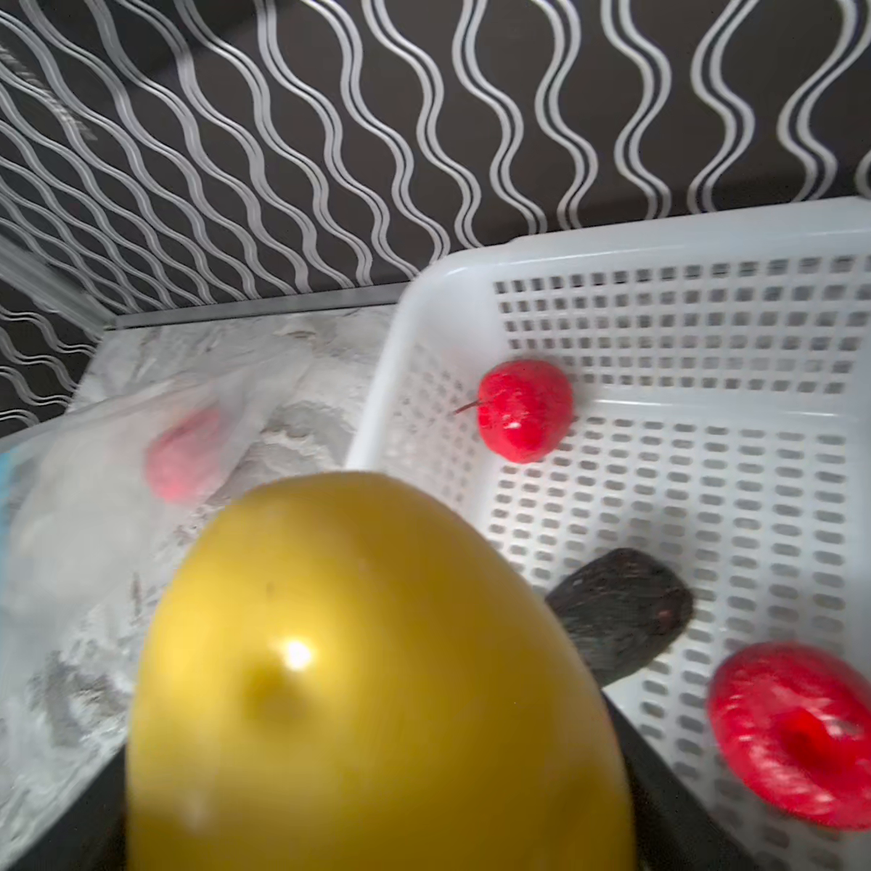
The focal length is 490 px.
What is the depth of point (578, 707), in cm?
6.6
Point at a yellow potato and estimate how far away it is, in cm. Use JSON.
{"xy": [369, 718], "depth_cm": 5.8}
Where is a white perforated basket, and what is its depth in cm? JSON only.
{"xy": [833, 367], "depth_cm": 23.3}
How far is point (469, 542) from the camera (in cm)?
7.5
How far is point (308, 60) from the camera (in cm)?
32.4
